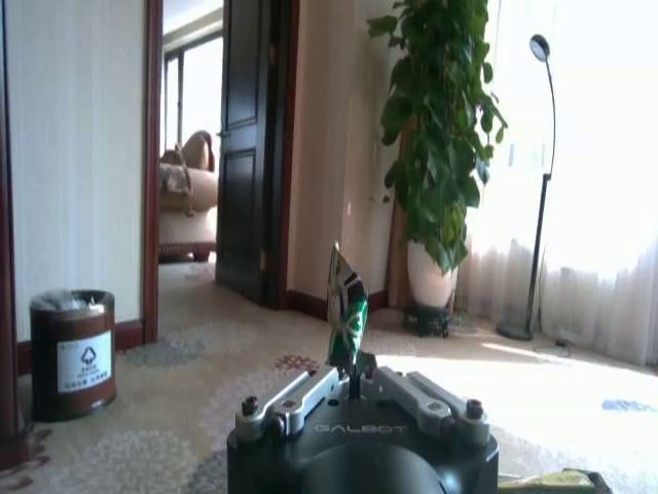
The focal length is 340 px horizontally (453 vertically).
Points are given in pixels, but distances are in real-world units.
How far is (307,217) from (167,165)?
5.634ft

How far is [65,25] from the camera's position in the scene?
123.8cm

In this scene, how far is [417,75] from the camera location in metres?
1.94

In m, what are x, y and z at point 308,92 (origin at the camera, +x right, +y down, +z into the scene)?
(-0.155, -0.766, 2.152)

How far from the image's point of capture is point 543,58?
6.602 feet

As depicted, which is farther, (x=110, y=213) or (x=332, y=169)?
(x=332, y=169)

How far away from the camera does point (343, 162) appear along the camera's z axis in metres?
2.02

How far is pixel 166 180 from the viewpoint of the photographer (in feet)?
10.04

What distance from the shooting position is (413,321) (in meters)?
2.09

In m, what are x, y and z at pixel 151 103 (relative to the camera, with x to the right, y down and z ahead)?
(-0.815, -0.495, 1.492)

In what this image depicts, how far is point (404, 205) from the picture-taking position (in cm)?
216.8

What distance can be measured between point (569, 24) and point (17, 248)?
3013mm

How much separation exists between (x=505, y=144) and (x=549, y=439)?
1673 millimetres

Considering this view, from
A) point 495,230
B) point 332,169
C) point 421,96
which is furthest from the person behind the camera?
point 495,230

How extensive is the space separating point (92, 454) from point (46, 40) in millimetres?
1097

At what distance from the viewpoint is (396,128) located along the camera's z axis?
6.378ft

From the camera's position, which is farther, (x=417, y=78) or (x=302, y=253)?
(x=302, y=253)

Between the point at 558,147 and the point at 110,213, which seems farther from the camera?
the point at 558,147

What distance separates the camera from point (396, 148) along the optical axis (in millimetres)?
2450

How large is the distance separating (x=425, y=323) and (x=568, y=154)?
4.080 ft

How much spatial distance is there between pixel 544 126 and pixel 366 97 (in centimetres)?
120.5

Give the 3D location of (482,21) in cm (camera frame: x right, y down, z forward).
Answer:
(84.1, -96.3, 185.8)

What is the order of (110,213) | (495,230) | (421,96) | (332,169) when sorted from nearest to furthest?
1. (110,213)
2. (421,96)
3. (332,169)
4. (495,230)
